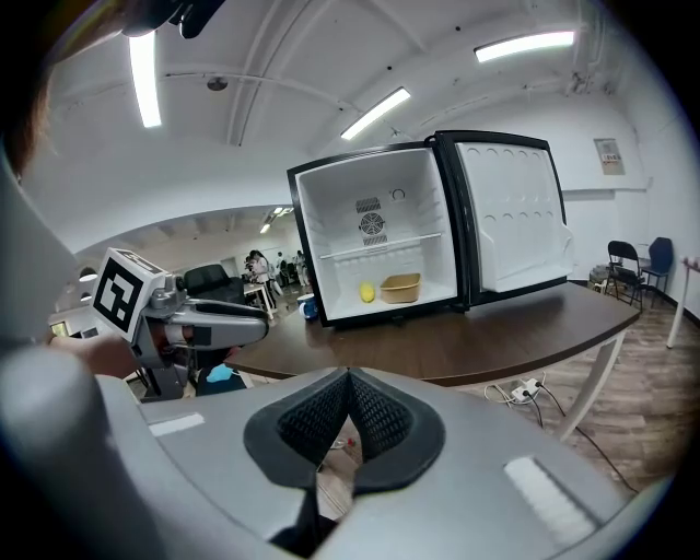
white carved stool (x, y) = white carved stool not found
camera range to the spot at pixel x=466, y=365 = 24 centimetres
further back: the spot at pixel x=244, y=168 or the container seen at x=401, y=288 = the spot at pixel x=244, y=168
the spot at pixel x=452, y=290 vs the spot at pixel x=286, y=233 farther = the spot at pixel x=286, y=233
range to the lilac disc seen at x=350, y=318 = no lilac disc in this image
